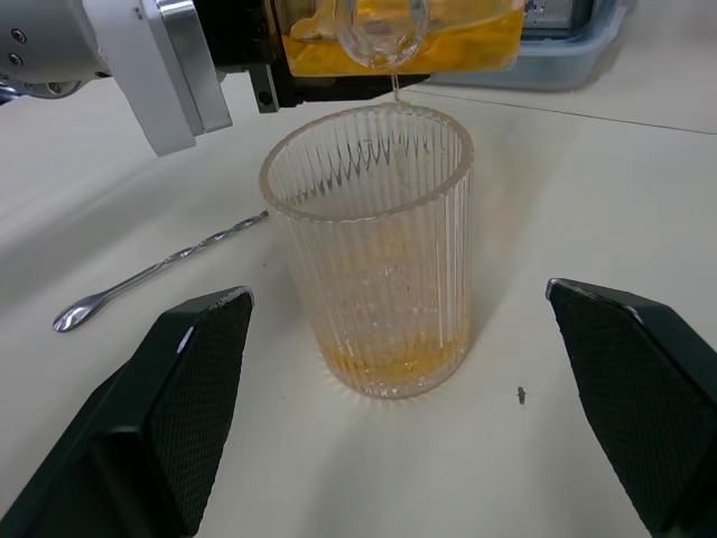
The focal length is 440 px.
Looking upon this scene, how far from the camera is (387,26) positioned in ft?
0.456

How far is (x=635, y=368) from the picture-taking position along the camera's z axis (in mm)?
71

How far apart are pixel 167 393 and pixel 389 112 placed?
0.417 ft

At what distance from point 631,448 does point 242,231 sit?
24.1cm

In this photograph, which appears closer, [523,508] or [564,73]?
[523,508]

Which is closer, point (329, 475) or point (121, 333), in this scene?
point (329, 475)

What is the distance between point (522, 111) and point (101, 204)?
0.325 m

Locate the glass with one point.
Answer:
[380,270]

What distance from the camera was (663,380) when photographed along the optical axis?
0.065 meters

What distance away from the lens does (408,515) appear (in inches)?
5.87

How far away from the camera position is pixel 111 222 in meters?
0.308

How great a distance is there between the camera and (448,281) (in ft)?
0.487

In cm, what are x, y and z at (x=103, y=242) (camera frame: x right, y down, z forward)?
(-17.0, -1.3, 29.1)

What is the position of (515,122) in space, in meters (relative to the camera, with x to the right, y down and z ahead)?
(0.115, -0.102, 0.324)

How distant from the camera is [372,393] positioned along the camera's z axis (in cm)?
18.0

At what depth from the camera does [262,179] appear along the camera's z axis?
141 mm
